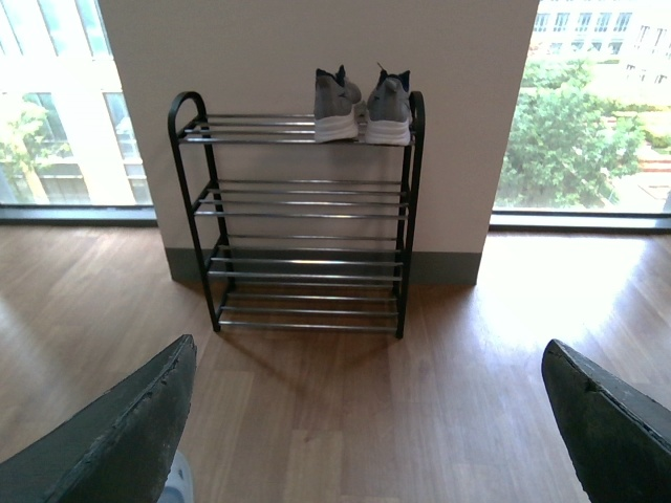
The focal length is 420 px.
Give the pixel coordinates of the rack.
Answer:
(304,275)

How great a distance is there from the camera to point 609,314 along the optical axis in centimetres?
111.5

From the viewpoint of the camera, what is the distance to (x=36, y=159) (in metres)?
1.49

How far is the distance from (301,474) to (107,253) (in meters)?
1.03

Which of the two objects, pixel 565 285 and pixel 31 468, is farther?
pixel 565 285

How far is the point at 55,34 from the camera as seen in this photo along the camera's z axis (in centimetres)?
124.9

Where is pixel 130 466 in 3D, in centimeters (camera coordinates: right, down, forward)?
(-3.6, 3.7, 7.3)

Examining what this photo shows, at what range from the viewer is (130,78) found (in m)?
0.92

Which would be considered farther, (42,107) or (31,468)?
(42,107)

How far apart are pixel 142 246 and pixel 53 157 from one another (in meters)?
0.47

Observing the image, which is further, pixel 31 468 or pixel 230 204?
pixel 230 204

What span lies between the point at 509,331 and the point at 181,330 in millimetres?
834

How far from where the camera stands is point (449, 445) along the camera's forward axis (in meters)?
0.80

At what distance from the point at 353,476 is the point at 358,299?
1.516ft

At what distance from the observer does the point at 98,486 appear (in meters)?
0.07

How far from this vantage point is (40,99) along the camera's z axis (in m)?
1.36

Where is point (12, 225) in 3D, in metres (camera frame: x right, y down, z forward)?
(-1.216, -0.116, 1.552)

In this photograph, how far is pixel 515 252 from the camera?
4.569ft
